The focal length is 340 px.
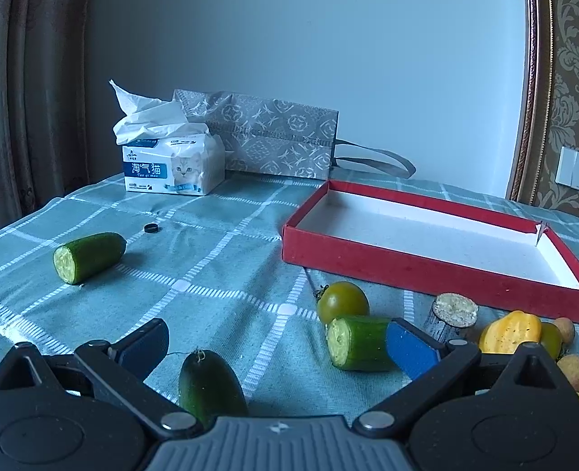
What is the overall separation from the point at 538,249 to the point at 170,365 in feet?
1.493

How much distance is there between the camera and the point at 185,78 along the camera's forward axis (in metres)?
0.834

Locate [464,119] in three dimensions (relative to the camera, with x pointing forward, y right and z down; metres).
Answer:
(0.708, 0.425, -0.282)

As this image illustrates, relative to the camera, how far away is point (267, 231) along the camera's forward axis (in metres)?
0.356

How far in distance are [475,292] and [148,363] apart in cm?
25.1

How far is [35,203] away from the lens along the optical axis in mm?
751

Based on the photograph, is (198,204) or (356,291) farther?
(198,204)

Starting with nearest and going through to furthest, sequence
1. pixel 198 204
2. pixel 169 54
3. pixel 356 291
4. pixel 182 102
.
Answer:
pixel 356 291
pixel 198 204
pixel 182 102
pixel 169 54

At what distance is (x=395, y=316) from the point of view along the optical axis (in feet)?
0.799

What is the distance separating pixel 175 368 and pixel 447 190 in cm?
57.7

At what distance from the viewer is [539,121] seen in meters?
0.578

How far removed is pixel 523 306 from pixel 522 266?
4.45 inches

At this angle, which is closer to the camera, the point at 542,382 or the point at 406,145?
the point at 542,382

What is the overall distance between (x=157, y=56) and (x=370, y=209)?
78.5 centimetres

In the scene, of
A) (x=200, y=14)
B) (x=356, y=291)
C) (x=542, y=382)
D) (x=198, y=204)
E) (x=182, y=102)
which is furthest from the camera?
(x=200, y=14)

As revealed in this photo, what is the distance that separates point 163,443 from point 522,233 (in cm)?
48.0

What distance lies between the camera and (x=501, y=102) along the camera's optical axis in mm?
665

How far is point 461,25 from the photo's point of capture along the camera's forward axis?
2.032ft

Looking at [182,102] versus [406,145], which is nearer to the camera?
[182,102]

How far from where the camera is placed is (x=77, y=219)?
1.164 ft

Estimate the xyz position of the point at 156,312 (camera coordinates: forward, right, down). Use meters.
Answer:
(0.225, -0.095, 0.055)

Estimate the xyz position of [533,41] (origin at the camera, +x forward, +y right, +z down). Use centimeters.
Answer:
(50.9, 54.6, -43.1)

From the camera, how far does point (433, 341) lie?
103 millimetres
